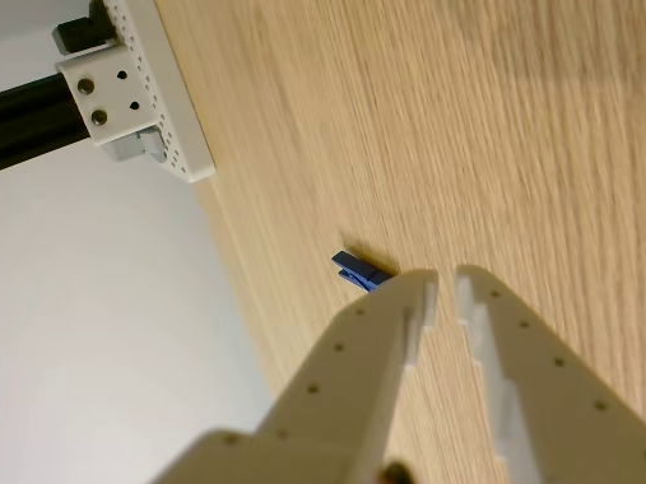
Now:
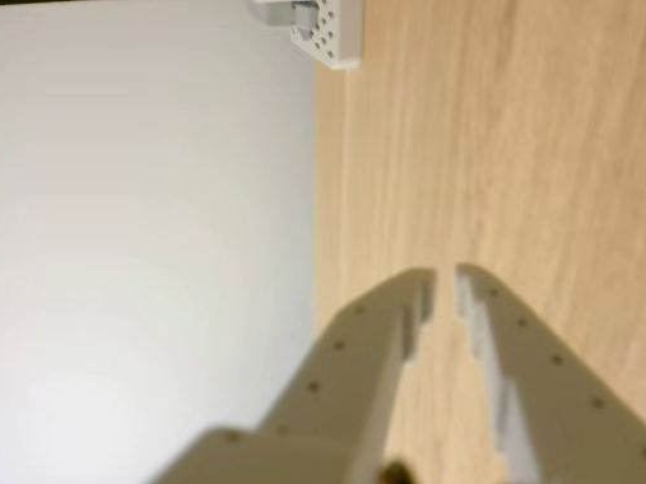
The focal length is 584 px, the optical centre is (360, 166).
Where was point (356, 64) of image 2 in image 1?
[212, 171]
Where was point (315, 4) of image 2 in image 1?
[157, 128]
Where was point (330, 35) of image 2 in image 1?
[176, 152]
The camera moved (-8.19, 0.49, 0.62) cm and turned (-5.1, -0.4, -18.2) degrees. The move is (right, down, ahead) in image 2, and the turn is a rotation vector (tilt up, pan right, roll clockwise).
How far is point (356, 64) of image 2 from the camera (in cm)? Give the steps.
Same point in image 1: (212, 171)
Lens distortion: small
Corrected for the turn = (212, 171) rotated by (5.1, 0.4, 18.2) degrees = (229, 74)
Shift in x = 229 - 356 = -127 px
Pixels from centre = 229 - 360 = -131 px
Depth = (focal length × move right - pixels from centre × move ahead) / shift = (584 × (-8.19) - (-131) × 0.62) / (-127) = (-4782.96 - (-81.22)) / (-127) = -4701.74 / (-127) = 37.0 cm
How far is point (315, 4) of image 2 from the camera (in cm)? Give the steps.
Same point in image 1: (157, 128)
Lens distortion: too large to triangulate
Estimated depth ≈ 36.1 cm
